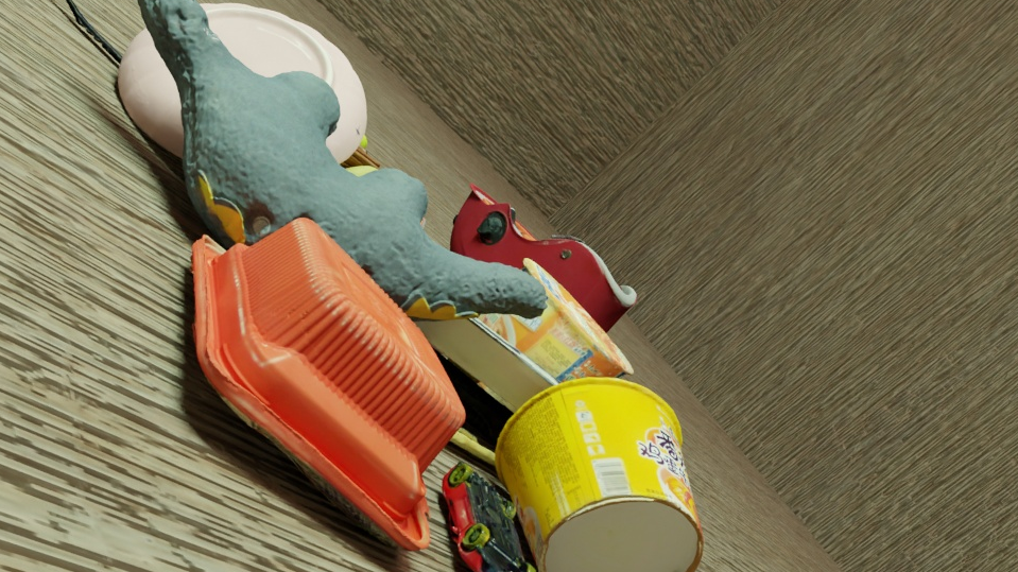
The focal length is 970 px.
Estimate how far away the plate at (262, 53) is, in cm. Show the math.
Edge pixels: (117, 79), (364, 89)
Actual span ≈ 18.7 cm
Apparent span = √((364 − 117)² + (89 − 79)²) = 247 px
Distance = focal length × actual span / apparent span = 970 × 18.7 / 247 = 73.4 cm
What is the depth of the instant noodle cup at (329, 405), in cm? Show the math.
Edge pixels: (197, 240), (427, 468)
Actual span ≈ 17.9 cm
Apparent span = √((427 − 197)² + (468 − 240)²) = 324 px
Distance = focal length × actual span / apparent span = 970 × 17.9 / 324 = 53.6 cm
